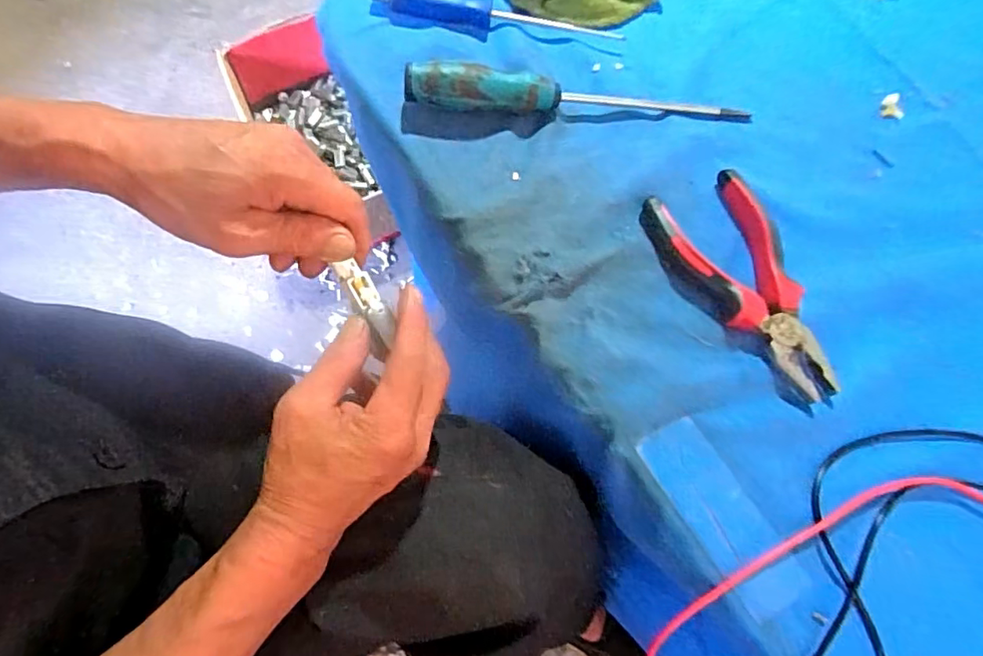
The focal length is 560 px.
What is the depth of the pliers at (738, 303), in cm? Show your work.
Opposite edges: (717, 175), (830, 401)
Actual span across the view ≈ 16.2 cm
Apparent span = √((830 - 717)² + (401 - 175)²) = 253 px
Depth = focal length · actual span / apparent span = 560 · 16.2 / 253 = 35.9 cm
